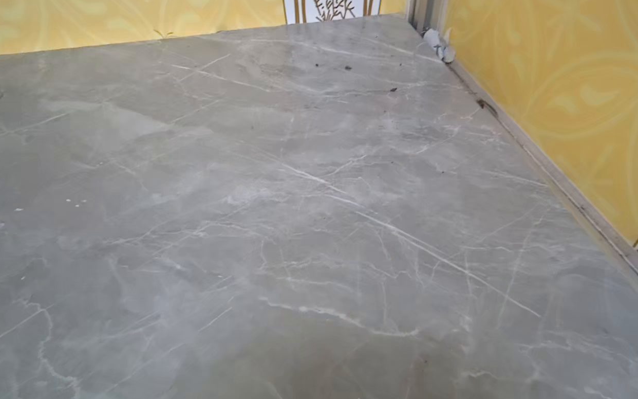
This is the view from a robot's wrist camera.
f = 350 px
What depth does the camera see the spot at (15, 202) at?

24.7 centimeters

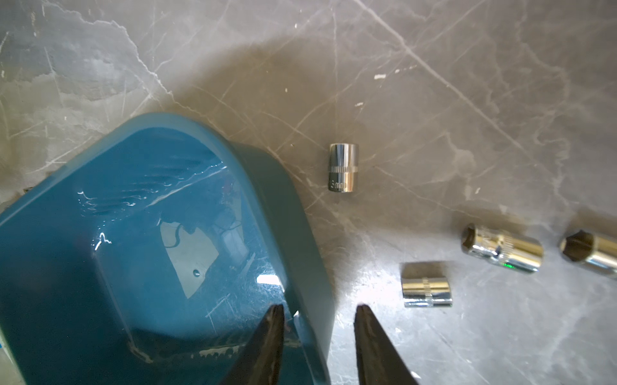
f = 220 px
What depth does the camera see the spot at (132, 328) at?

20.9 centimeters

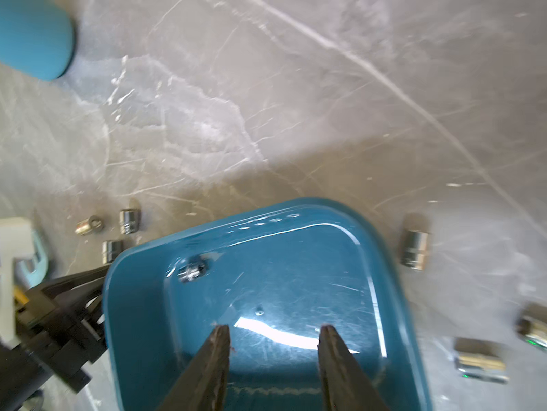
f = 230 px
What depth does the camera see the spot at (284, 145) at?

22.0 centimeters

